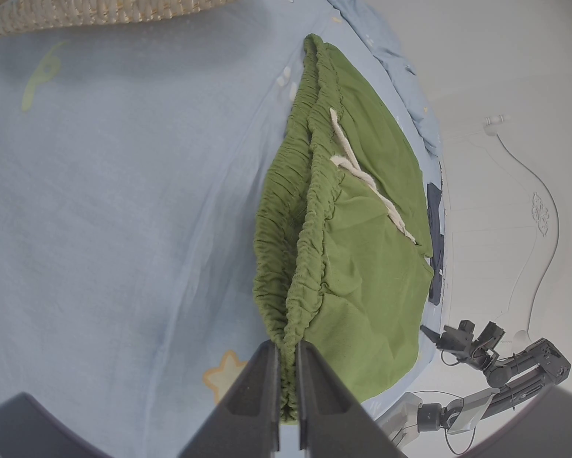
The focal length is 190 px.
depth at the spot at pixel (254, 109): 131 mm
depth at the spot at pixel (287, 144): 140 mm
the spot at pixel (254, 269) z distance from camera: 119 mm
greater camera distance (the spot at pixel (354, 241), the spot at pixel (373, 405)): the spot at pixel (373, 405)
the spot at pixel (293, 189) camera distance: 128 mm
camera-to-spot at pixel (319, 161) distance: 130 mm
